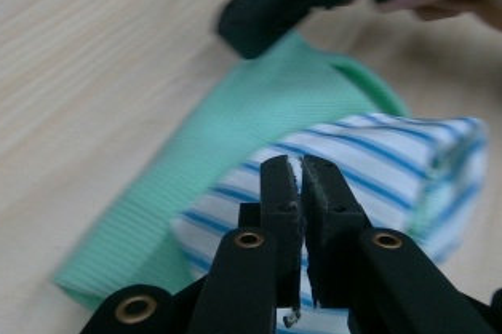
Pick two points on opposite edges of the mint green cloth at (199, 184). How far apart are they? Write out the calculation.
Actual size ≈ 18.6 cm
Edges: (65, 290), (356, 62)
Apparent size = sqrt((356 - 65)^2 + (290 - 62)^2) = 370 px
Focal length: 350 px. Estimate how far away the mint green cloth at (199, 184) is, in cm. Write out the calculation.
Depth = focal length * actual size / apparent size = 350 * 18.6 / 370 = 17.6 cm
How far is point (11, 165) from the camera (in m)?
0.154
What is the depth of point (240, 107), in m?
0.181
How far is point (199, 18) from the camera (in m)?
0.219
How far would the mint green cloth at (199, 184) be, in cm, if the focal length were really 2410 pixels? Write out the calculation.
Depth = focal length * actual size / apparent size = 2410 * 18.6 / 370 = 121.2 cm
